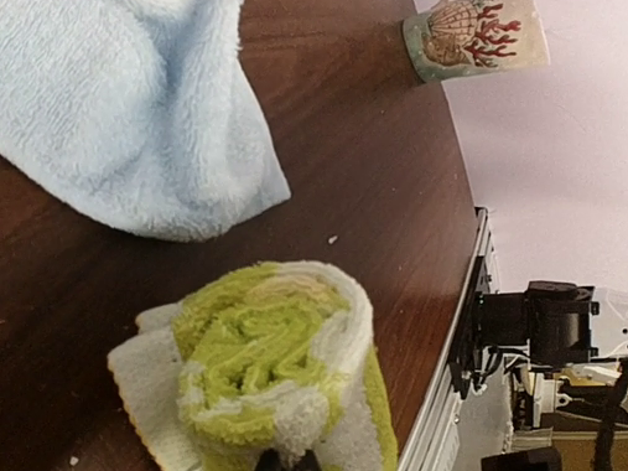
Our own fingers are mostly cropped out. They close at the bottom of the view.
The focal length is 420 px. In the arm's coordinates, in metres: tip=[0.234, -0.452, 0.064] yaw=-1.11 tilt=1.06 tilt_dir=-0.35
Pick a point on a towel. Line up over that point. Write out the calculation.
Towel: at (245, 368)
Where the gripper would land: (179, 439)
Error right in the image ≈ -0.011 m, after correcting for the viewing angle (in raw pixels, the point is right of the landing spot)
Error up in the image ≈ 0.025 m
Image right, in the arm's axes = (cos(yaw), sin(yaw)) = (cos(-1.11), sin(-1.11)) = (0.445, -0.896)
Image up, in the arm's axes = (-sin(yaw), cos(yaw)) = (0.896, 0.445)
Move = error right × image right + error up × image up = -0.011 × (0.445, -0.896) + 0.025 × (0.896, 0.445) = (0.018, 0.021) m
New position = tip + move = (0.234, -0.452) + (0.018, 0.021) = (0.252, -0.431) m
Distance to move = √(0.018² + 0.021²) = 0.028 m
Lined up before the move (within 0.02 m)? 0.028 ≥ 0.02, so no
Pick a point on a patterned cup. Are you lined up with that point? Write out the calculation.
Patterned cup: at (488, 31)
Where the gripper would land: (179, 439)
Error right in the image ≈ 0.246 m
Error up in the image ≈ 0.302 m
Image right, in the arm's axes = (cos(yaw), sin(yaw)) = (cos(-1.11), sin(-1.11)) = (0.445, -0.896)
Image up, in the arm's axes = (-sin(yaw), cos(yaw)) = (0.896, 0.445)
Move = error right × image right + error up × image up = 0.246 × (0.445, -0.896) + 0.302 × (0.896, 0.445) = (0.380, -0.086) m
New position = tip + move = (0.234, -0.452) + (0.380, -0.086) = (0.614, -0.538) m
Distance to move = √(0.380² + (-0.086)²) = 0.390 m
Lined up (within 0.02 m)? 0.390 ≥ 0.02, so no
